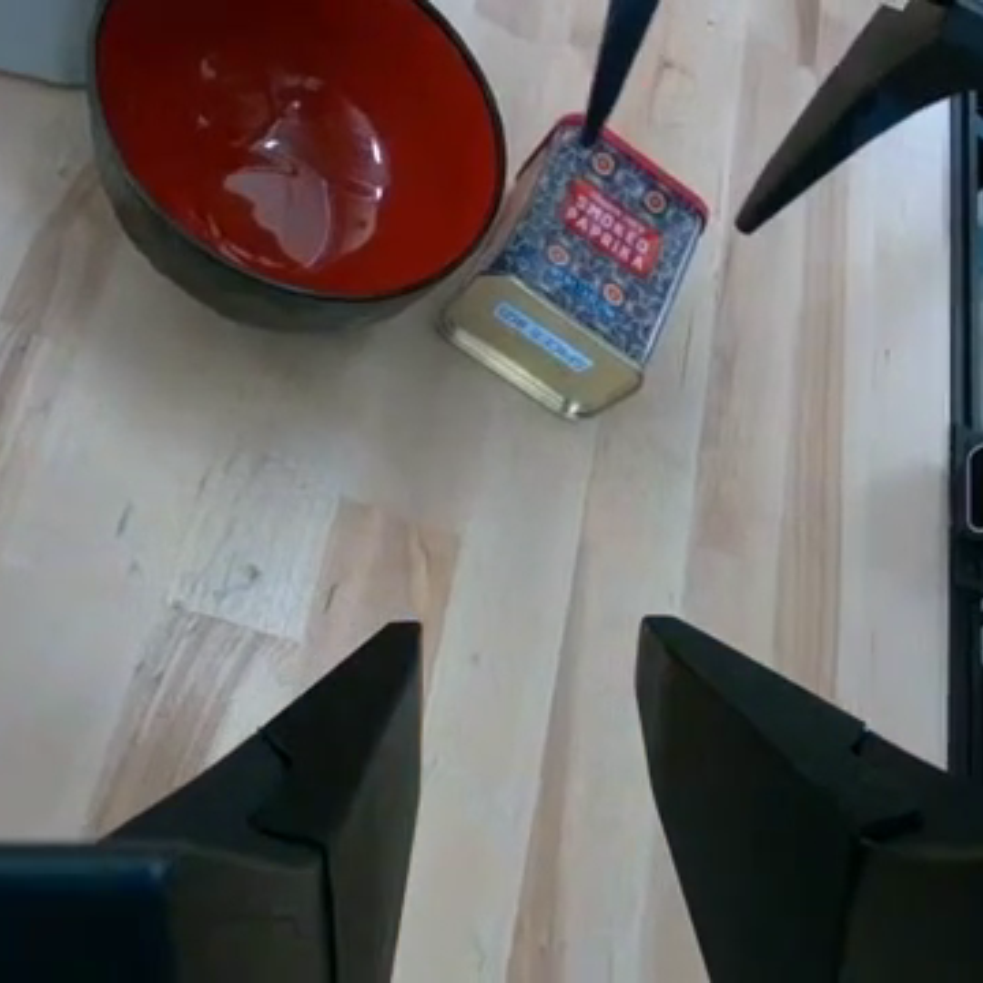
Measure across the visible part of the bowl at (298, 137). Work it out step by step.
True size ≈ 11.1 cm
Edge pixels: (102, 166), (506, 166)
Size in the image = 506 − 102 = 404 px
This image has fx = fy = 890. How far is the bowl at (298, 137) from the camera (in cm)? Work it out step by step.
Distance = focal length × true size / size in the image = 890 × 11.1 / 404 = 24.5 cm
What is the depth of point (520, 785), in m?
0.28
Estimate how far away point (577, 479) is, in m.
0.32
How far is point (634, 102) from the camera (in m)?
0.38
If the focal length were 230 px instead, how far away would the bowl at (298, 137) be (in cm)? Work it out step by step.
Distance = focal length × true size / size in the image = 230 × 11.1 / 404 = 6.3 cm
